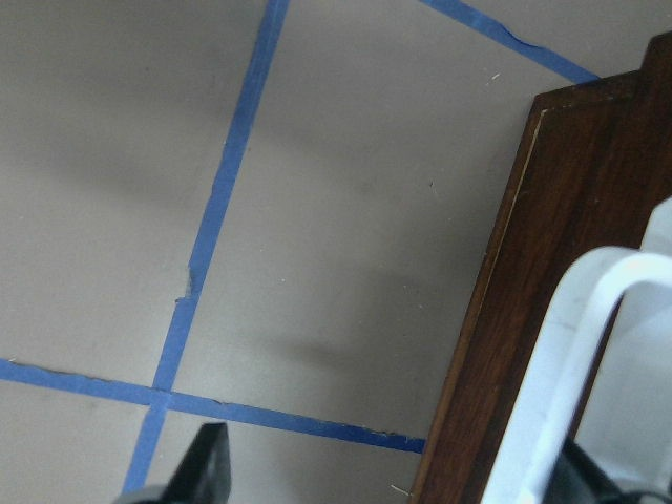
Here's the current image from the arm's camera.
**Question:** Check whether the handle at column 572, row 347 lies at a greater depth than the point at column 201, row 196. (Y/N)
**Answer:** N

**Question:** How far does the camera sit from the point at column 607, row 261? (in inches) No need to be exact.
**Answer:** It's roughly 6 inches from the lens.

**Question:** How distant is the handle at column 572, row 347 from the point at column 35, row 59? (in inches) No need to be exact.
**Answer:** Roughly 10 inches in a straight line.

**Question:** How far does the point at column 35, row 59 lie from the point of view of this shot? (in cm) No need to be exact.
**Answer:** Estimated at 21 centimeters.

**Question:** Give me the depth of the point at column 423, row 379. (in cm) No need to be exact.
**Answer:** Depth: 29 centimeters.

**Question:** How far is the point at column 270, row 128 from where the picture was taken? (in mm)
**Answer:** The depth is 246 millimeters.

